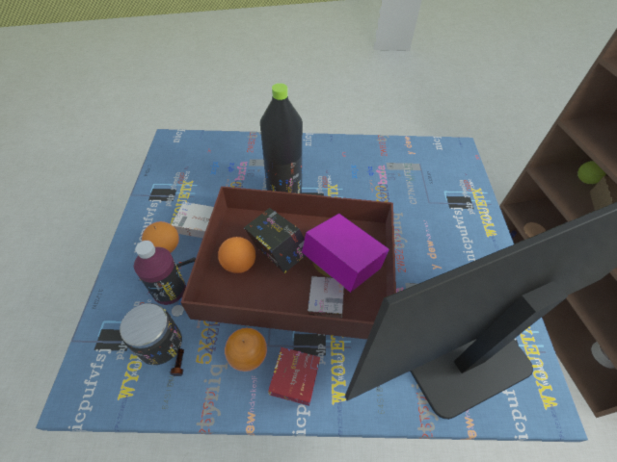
Q: What is the direct line distance between the monitor at (x=482, y=315) and the box at (x=277, y=239)? In inches, please.
A: 15.5 inches
Q: Find the real distance, not the image one, between the jar at (x=150, y=334) and the surface at (x=82, y=445). In inches, please.
A: 37.0 inches
Q: Let me know the depth of the box at (x=277, y=239). In inches, please.
A: 29.0 inches
Q: Could you check which is nearer to the camera, the surface at (x=327, y=308) or the jar at (x=150, y=334)?
A: the jar at (x=150, y=334)
Q: Which has more distance from the camera: the surface at (x=298, y=248) or the monitor at (x=482, y=315)?
A: the surface at (x=298, y=248)
